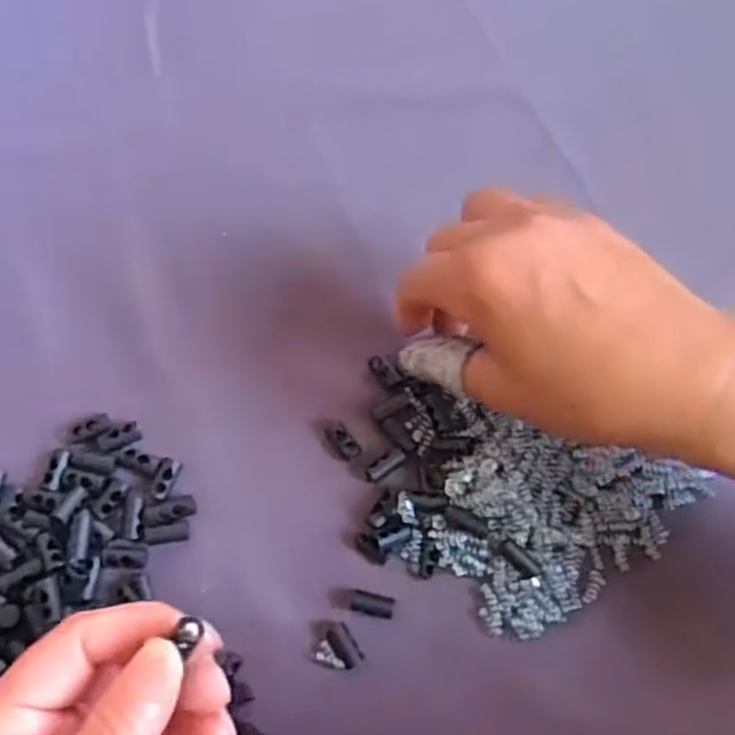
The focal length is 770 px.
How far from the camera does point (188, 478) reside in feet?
1.116

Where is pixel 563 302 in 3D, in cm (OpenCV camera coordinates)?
(6.5, -2.2, 25.5)

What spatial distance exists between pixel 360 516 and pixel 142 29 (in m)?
0.286

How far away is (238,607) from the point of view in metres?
0.323

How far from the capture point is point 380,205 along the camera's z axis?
1.293ft

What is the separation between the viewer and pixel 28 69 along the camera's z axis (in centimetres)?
40.6

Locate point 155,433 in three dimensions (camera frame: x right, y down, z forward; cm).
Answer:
(-9.6, 3.0, 34.5)

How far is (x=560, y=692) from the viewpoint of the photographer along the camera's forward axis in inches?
12.52

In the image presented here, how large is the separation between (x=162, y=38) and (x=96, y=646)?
319 mm

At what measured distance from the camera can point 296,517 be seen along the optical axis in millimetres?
338

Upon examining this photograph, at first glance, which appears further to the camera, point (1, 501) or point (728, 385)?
point (1, 501)

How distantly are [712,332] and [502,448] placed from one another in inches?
4.34

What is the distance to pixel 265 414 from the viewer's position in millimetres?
353

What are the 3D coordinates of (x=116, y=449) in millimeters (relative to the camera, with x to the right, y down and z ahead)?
(-111, 36, 340)

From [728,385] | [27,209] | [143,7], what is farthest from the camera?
[143,7]

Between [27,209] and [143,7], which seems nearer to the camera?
[27,209]

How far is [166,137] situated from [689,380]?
0.290 m

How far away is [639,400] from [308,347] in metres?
0.165

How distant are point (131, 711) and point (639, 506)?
0.742 ft

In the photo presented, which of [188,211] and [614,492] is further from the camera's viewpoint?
[188,211]

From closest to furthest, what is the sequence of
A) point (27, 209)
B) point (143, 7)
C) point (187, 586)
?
point (187, 586) < point (27, 209) < point (143, 7)

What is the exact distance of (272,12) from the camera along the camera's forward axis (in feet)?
1.361

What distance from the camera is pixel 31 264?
0.367 m
